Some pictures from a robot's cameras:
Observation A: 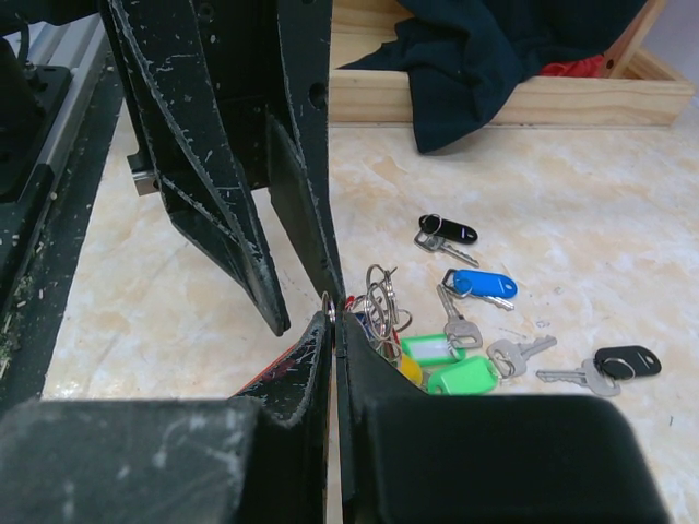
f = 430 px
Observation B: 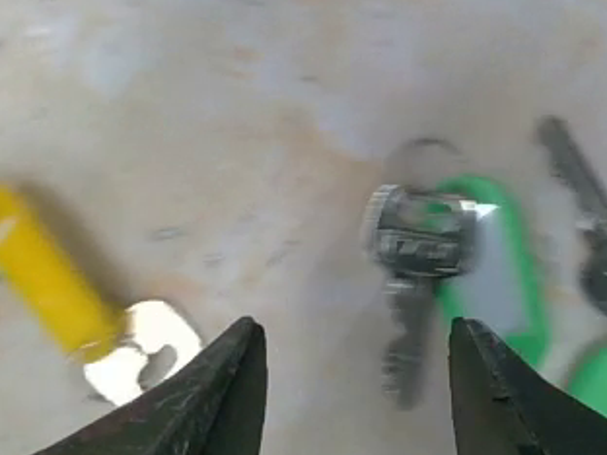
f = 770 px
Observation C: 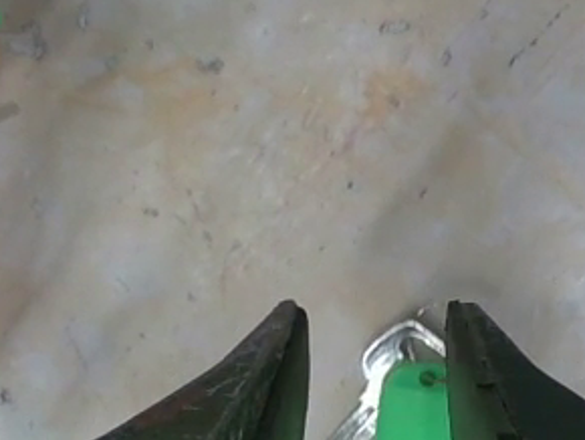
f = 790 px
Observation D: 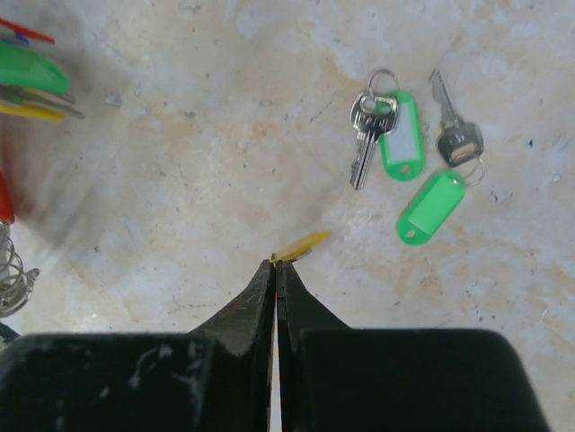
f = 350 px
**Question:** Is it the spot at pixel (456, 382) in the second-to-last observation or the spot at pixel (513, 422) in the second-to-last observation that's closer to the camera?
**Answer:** the spot at pixel (513, 422) in the second-to-last observation

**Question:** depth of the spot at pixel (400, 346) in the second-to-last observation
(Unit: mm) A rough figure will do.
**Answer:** ~187 mm

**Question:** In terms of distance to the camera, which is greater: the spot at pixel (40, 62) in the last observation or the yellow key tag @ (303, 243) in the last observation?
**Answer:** the yellow key tag @ (303, 243) in the last observation

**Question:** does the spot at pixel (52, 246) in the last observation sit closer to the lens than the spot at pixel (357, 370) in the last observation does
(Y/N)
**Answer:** N

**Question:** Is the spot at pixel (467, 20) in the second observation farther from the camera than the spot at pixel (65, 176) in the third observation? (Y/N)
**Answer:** N

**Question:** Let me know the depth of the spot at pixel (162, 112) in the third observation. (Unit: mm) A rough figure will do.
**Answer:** ~188 mm

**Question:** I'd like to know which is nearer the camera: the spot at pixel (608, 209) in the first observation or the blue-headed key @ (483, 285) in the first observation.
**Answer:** the blue-headed key @ (483, 285) in the first observation

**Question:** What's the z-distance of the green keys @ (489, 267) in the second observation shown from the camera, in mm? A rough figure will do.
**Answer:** ~170 mm

